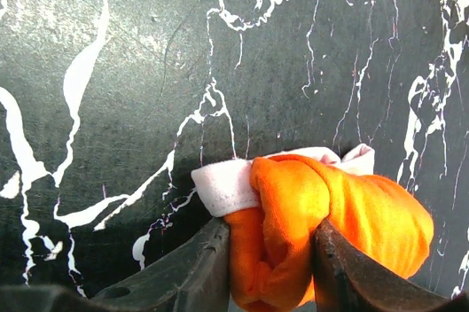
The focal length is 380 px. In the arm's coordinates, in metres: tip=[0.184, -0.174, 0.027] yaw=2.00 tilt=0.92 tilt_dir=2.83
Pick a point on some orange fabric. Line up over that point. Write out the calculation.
Orange fabric: at (308, 191)
Spot straight below the gripper: (240, 210)
Gap right in the picture ≈ -0.002 m
Gap up in the picture ≈ 0.019 m
Picture right, in the arm's axes = (cos(yaw), sin(yaw)) = (cos(2.00), sin(2.00)) = (-0.416, 0.909)
Picture up, in the arm's axes = (-sin(yaw), cos(yaw)) = (-0.909, -0.416)
Move = gap right × picture right + gap up × picture up = -0.002 × (-0.416, 0.909) + 0.019 × (-0.909, -0.416) = (-0.016, -0.010) m
Goal = tip + move = (0.184, -0.174) + (-0.016, -0.010) = (0.168, -0.184) m
Length of the move = √((-0.016)² + (-0.010)²) = 0.019 m
Lined up to begin with (within 0.02 m)? 0.019 < 0.02, so yes
